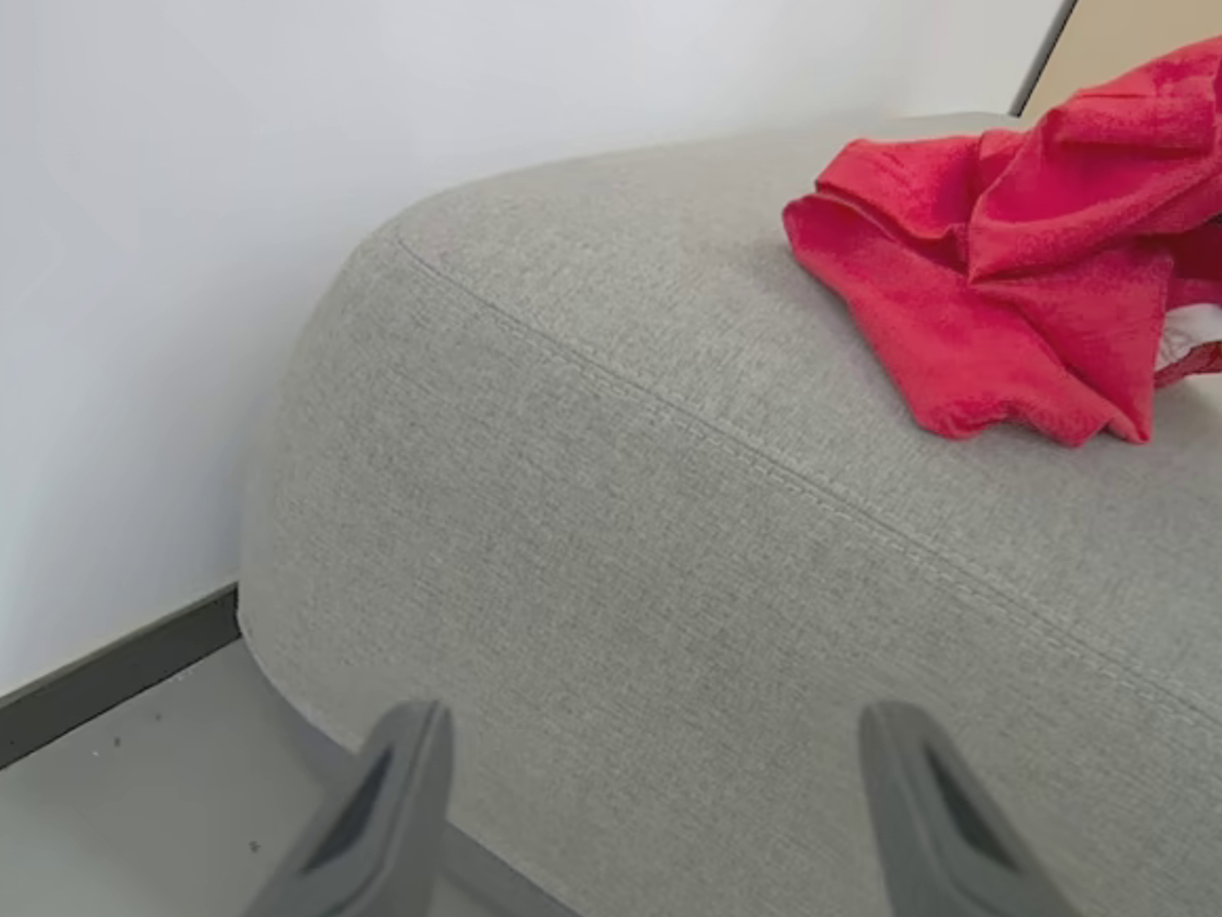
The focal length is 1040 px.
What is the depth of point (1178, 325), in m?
0.384
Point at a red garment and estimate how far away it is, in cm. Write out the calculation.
Pixel: (1048, 285)
Edge pixels: (1056, 108), (1149, 434)
Size in the image = √((1149 - 1056)² + (434 - 108)²) = 339 px
True size ≈ 11.8 cm
Distance = focal length · true size / size in the image = 1040 · 11.8 / 339 = 36.2 cm
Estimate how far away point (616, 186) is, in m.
0.452
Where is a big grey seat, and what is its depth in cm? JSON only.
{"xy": [618, 528], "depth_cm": 36.4}
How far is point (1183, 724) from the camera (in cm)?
32.1
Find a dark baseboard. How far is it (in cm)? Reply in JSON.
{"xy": [47, 703], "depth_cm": 53.1}
